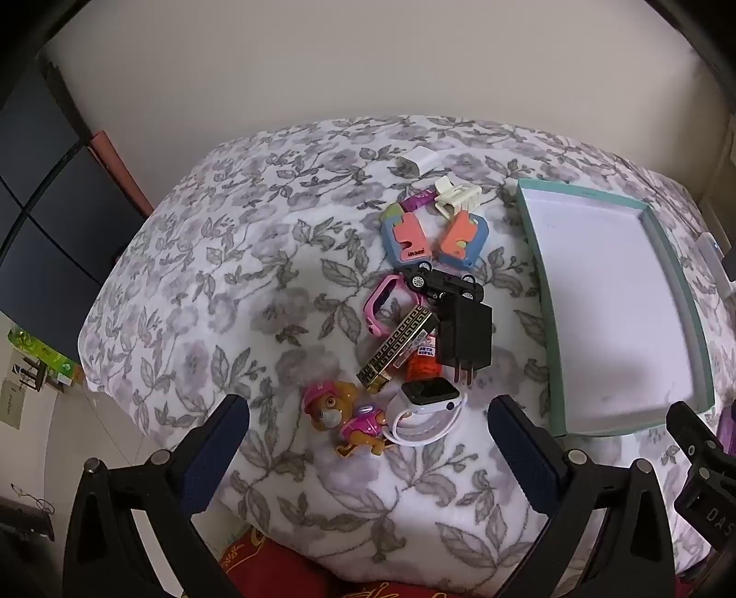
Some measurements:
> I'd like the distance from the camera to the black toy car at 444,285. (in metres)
0.236 m
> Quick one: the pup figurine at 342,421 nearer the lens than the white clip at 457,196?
yes
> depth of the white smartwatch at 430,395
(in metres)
0.177 m
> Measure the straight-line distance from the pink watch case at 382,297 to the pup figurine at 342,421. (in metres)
0.118 m
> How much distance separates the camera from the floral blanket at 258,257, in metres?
0.343 m
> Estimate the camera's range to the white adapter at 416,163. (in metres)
0.340 m
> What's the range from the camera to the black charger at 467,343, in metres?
0.202 m
